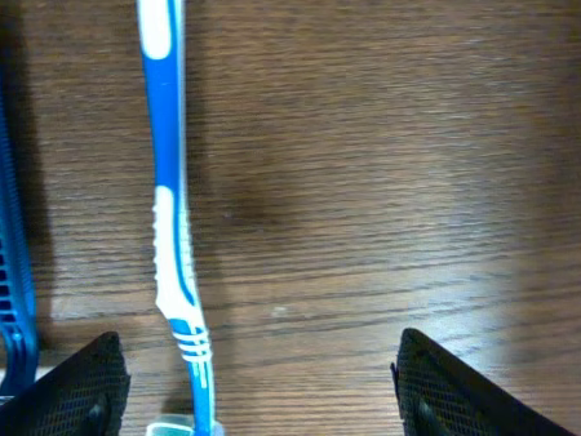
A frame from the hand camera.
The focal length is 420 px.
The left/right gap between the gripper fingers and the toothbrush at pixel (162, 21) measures 0.9 inches to the left.
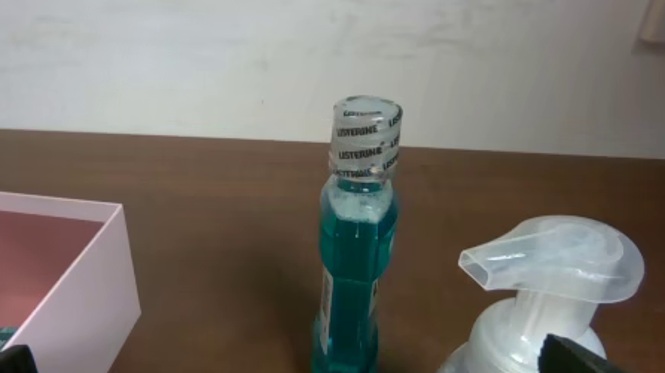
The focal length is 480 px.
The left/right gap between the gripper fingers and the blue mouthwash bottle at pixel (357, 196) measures 1.5 inches to the right.
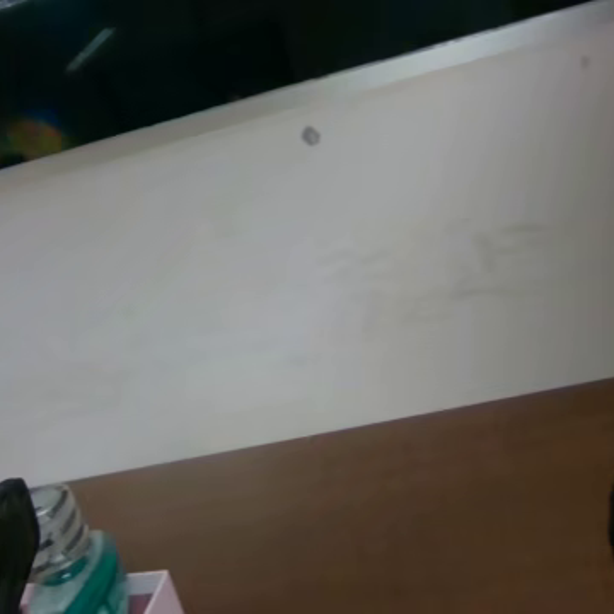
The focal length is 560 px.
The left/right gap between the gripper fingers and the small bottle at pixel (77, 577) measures 4.4 inches to the left.
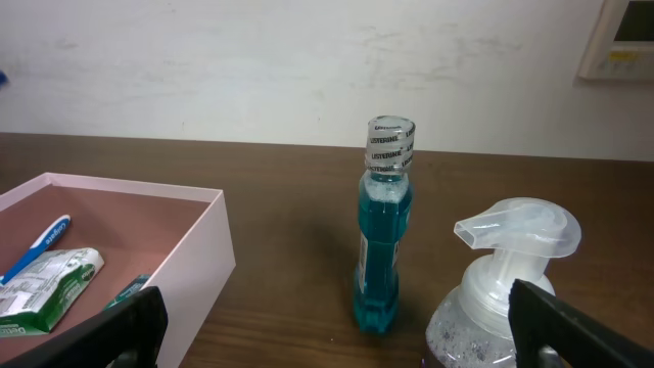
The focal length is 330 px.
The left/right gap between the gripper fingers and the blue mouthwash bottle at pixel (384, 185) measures 1.5 inches to the right.
